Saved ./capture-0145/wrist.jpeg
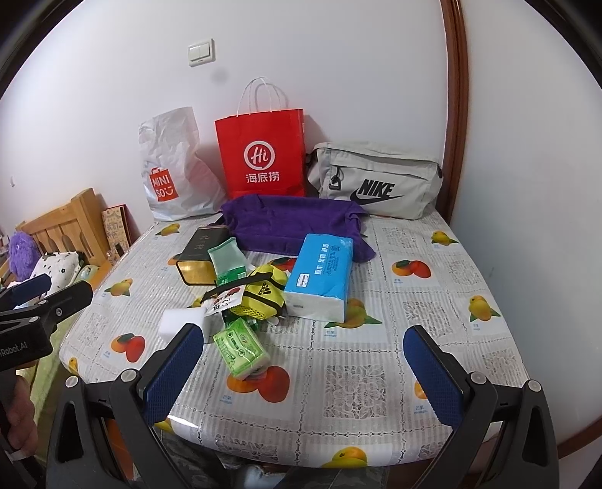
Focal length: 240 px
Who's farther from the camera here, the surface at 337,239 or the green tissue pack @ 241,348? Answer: The surface at 337,239
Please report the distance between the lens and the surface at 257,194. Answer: Approximately 66.8 cm
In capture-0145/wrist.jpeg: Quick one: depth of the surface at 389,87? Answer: Approximately 57.5 cm
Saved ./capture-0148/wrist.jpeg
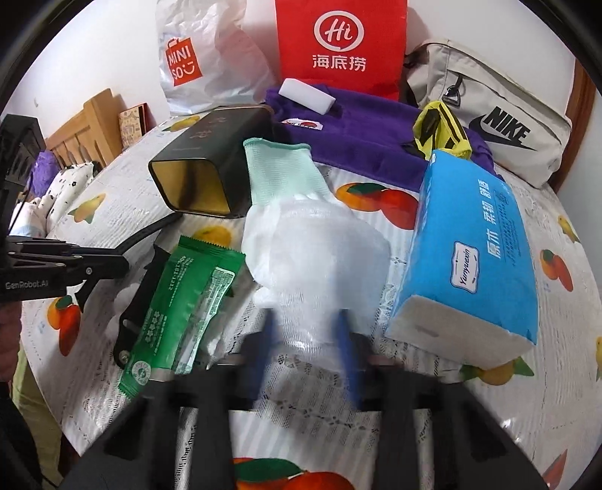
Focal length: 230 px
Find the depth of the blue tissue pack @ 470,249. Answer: Approximately 9.9 cm
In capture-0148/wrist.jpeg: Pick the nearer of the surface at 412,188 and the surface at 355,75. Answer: The surface at 412,188
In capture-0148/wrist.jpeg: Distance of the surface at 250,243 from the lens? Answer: Approximately 15.3 cm
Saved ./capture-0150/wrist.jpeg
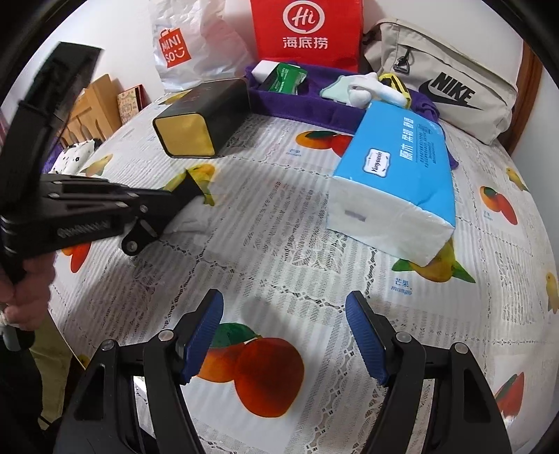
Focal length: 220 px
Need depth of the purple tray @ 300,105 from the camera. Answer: Approximately 24.2 cm
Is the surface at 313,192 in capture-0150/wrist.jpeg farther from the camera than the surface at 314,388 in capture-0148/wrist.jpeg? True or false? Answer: True
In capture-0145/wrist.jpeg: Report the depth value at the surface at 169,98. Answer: Approximately 59.8 cm
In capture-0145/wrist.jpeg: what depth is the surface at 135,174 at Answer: Approximately 74.8 cm
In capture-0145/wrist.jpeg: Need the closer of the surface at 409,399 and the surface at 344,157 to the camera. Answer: The surface at 409,399
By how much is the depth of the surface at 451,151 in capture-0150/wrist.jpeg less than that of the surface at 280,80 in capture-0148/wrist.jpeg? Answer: 14.7 cm
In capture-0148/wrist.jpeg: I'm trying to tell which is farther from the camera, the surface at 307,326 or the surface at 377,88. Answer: The surface at 377,88
